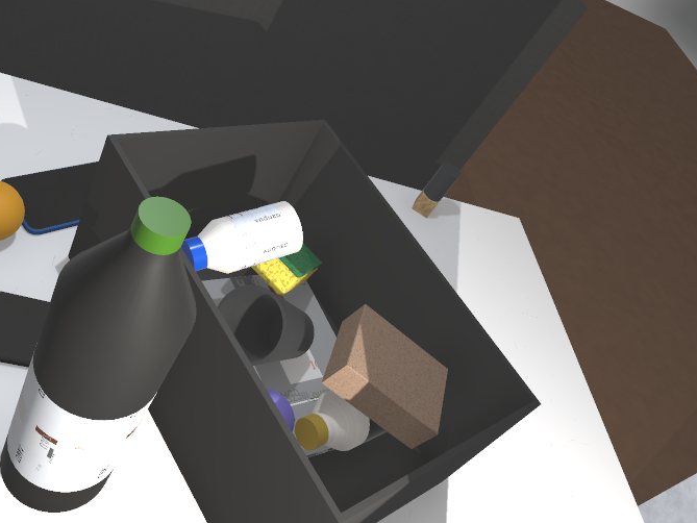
Depth estimate for the bottle at pixel (100, 359), please.
a. 87.3 centimetres
b. 42.7 centimetres
b
What's farther from the viewpoint: the box at pixel (387, 377) or point (289, 8)?
a. the box at pixel (387, 377)
b. point (289, 8)
b
Given point (176, 438) and point (318, 88), return the one farther from the camera.
a. point (318, 88)
b. point (176, 438)
a
Quick check: how far is the bottle at pixel (100, 359) from point (276, 56)?
a. 156.2 centimetres
b. 82.8 centimetres
c. 23.3 centimetres
d. 43.9 centimetres
b
For this image, determine the depth of point (276, 376).
a. 118.8 centimetres
b. 43.7 centimetres
c. 195.8 centimetres
d. 72.1 centimetres
d
Give me the range from the camera to point (152, 139).
a. 140.6 centimetres
b. 65.8 centimetres
b
